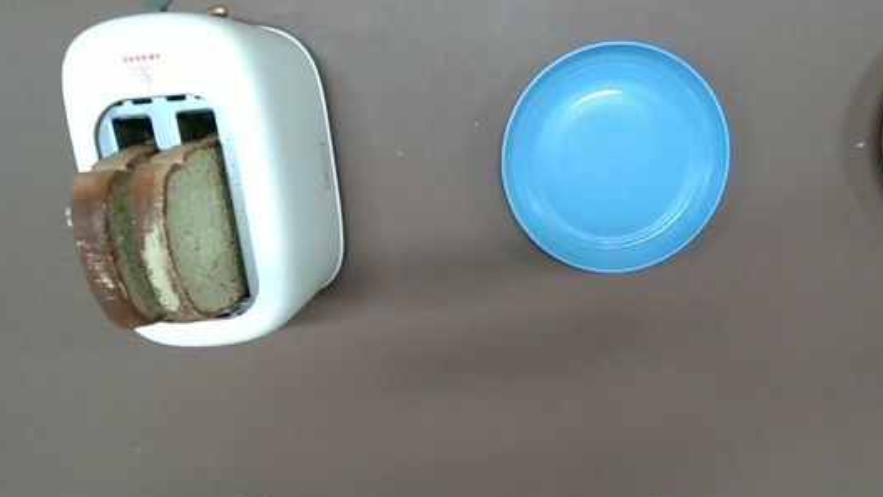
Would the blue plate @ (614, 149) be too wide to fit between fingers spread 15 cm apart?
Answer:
yes
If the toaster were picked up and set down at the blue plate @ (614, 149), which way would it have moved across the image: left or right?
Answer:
right
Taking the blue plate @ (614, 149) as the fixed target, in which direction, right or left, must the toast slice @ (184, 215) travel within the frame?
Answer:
right
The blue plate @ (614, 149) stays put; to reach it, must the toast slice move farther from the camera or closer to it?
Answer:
farther
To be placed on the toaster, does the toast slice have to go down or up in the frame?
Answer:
up
